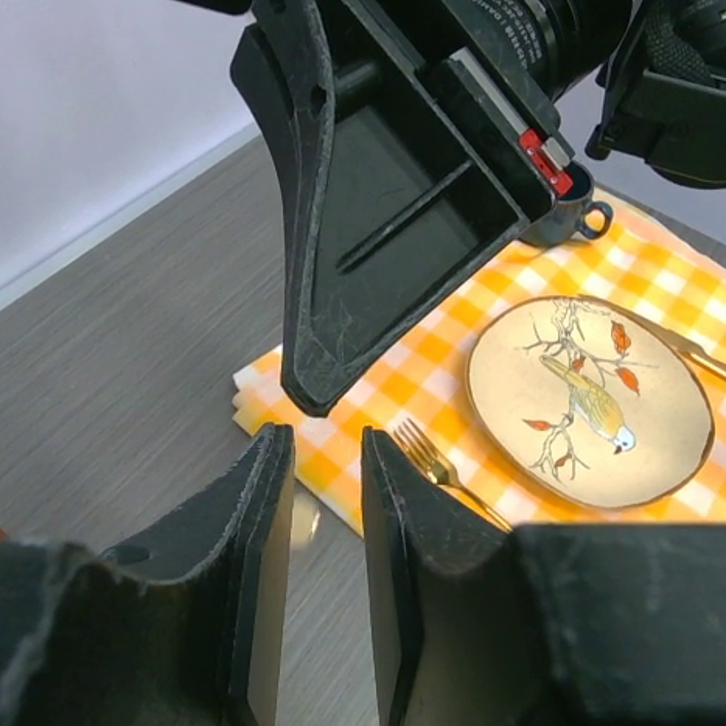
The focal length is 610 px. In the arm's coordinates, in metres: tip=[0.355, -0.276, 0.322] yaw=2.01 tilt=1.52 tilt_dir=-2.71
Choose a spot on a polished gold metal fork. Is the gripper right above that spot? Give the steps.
Polished gold metal fork: at (418, 446)
Spot straight below the gripper: (314, 672)
Offset right in the picture ≈ 0.081 m
Offset up in the picture ≈ 0.160 m
Picture right, in the arm's axes = (cos(yaw), sin(yaw)) = (cos(2.01), sin(2.01)) = (-0.425, 0.905)
Picture up, in the arm's axes = (-sin(yaw), cos(yaw)) = (-0.905, -0.425)
Move = offset right * picture right + offset up * picture up = 0.081 * (-0.425, 0.905) + 0.160 * (-0.905, -0.425) = (-0.179, 0.005) m
Goal = tip + move = (0.355, -0.276) + (-0.179, 0.005) = (0.176, -0.271) m
Distance to move = sqrt((-0.179)^2 + 0.005^2) = 0.179 m
Lined up (within 0.02 m)? 0.179 >= 0.02, so no
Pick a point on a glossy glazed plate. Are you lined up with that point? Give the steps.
Glossy glazed plate: at (591, 403)
Spot straight below the gripper: (314, 672)
Offset right in the picture ≈ 0.229 m
Offset up in the picture ≈ 0.200 m
Picture right, in the arm's axes = (cos(yaw), sin(yaw)) = (cos(2.01), sin(2.01)) = (-0.425, 0.905)
Picture up, in the arm's axes = (-sin(yaw), cos(yaw)) = (-0.905, -0.425)
Move = offset right * picture right + offset up * picture up = 0.229 * (-0.425, 0.905) + 0.200 * (-0.905, -0.425) = (-0.278, 0.122) m
Goal = tip + move = (0.355, -0.276) + (-0.278, 0.122) = (0.077, -0.154) m
Distance to move = sqrt((-0.278)^2 + 0.122^2) = 0.304 m
Lined up (within 0.02 m)? 0.304 >= 0.02, so no
